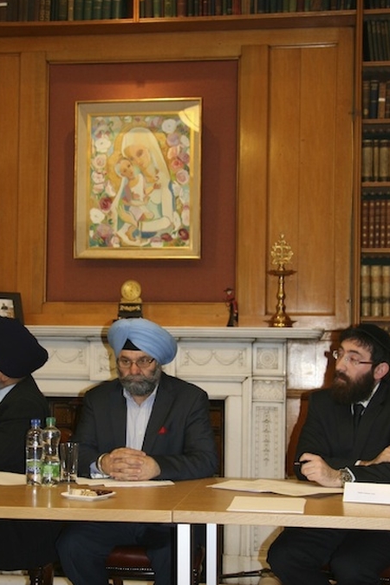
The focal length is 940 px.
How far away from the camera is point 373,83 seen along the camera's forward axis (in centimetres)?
506

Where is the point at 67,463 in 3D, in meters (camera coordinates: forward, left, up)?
(3.16, 0.43, -0.58)

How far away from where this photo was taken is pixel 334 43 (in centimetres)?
520

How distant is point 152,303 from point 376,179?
1.38 metres

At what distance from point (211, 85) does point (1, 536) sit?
2.93 m

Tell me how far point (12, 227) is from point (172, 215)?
92cm

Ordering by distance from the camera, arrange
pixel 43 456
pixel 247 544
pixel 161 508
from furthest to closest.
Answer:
1. pixel 247 544
2. pixel 43 456
3. pixel 161 508

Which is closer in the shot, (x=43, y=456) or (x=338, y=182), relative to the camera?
(x=43, y=456)

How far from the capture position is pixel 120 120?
5256 mm

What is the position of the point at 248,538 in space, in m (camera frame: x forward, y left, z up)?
(4.67, -0.27, -1.24)

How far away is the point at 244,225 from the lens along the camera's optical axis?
516 centimetres

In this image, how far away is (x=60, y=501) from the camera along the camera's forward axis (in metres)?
2.69

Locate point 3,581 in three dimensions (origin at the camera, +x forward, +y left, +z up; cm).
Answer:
(457, 94, -143)

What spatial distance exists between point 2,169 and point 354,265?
206 cm

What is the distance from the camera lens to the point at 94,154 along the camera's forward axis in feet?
17.3

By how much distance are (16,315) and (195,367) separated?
3.38ft

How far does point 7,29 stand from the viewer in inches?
208

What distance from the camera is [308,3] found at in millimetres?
5084

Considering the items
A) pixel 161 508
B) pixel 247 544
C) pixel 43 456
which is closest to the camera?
pixel 161 508

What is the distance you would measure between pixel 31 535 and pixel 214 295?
2141 mm

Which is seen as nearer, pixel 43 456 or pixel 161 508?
pixel 161 508

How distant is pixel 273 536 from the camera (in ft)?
15.6

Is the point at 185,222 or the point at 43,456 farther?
the point at 185,222
